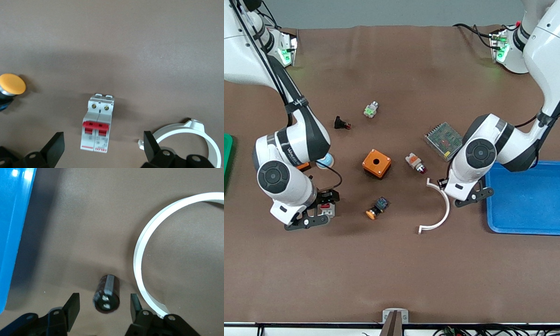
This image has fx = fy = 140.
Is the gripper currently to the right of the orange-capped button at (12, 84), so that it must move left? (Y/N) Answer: Y
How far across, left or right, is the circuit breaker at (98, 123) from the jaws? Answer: Left by 0.7 centimeters
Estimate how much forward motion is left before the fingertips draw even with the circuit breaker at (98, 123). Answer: 0.5 centimeters
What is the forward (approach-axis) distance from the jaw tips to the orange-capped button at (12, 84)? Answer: 5.8 centimeters
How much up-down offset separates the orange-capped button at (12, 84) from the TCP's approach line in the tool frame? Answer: Up by 5.3 centimeters
